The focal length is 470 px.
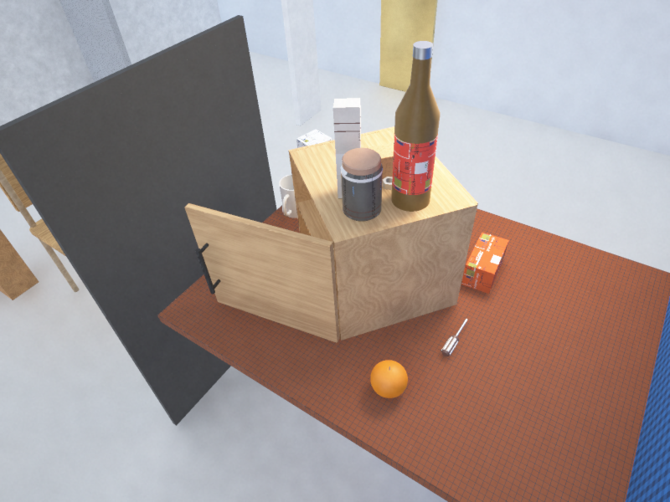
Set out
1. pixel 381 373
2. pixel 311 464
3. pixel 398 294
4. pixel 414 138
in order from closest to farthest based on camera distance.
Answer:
pixel 414 138 < pixel 381 373 < pixel 398 294 < pixel 311 464

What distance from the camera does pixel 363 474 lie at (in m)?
1.757

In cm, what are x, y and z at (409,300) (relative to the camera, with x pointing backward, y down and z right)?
(-104.8, 11.1, 16.6)

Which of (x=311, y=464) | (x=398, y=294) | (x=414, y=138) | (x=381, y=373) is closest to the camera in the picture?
(x=414, y=138)

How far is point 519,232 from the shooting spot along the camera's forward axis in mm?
1291

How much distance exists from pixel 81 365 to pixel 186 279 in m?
0.925

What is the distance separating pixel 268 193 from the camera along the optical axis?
1.882 m

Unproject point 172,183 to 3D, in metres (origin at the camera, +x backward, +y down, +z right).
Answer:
(-1.444, -0.208, -0.499)

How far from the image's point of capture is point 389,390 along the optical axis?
36.09 inches

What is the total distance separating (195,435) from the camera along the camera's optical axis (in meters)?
1.898

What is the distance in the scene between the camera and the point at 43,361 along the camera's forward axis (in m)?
2.190

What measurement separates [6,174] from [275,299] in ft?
5.408

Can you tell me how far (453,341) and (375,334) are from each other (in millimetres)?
173

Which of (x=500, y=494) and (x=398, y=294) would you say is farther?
(x=398, y=294)

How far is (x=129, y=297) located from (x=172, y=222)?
268mm

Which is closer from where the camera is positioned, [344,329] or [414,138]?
[414,138]

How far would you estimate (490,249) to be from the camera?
114.7cm

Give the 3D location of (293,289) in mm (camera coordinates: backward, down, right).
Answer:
(-985, 80, -87)

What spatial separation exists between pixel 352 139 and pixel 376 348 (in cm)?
46.9

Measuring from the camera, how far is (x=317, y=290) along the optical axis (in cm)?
95.3

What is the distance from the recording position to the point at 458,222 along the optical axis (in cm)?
92.4

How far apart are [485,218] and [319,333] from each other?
1.991 ft

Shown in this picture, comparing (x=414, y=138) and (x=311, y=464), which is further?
(x=311, y=464)
